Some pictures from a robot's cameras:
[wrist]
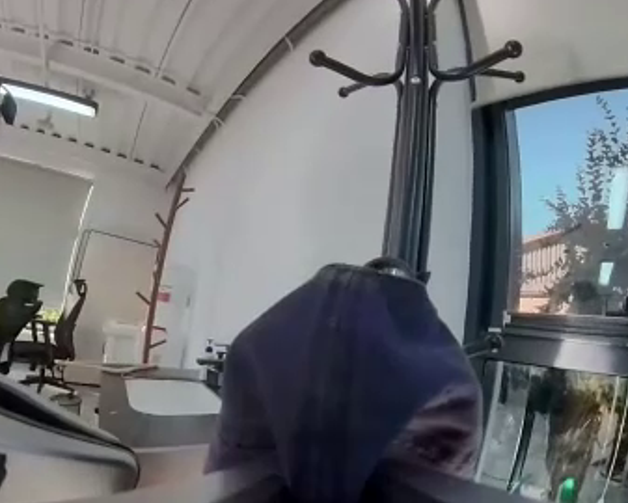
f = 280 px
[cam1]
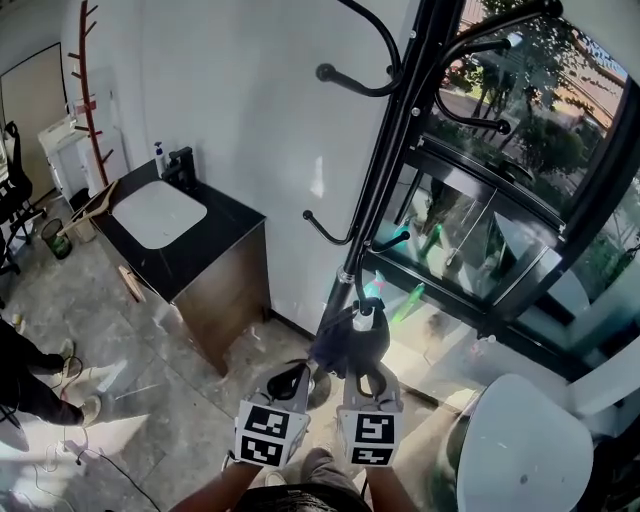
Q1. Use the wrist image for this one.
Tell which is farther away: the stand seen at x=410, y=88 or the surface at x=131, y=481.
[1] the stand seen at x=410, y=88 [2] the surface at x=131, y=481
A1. [1]

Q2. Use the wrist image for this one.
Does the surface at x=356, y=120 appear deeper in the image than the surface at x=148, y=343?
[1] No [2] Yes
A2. [1]

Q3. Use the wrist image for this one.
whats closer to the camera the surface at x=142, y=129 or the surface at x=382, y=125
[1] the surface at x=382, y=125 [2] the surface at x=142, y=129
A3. [1]

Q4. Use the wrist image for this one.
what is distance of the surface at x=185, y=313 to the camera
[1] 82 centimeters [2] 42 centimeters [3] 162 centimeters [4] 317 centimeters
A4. [3]

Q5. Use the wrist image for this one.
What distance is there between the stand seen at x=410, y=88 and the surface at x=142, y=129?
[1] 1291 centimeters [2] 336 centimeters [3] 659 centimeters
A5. [2]

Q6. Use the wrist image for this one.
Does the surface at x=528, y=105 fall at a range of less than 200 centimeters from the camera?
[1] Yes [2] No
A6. [1]

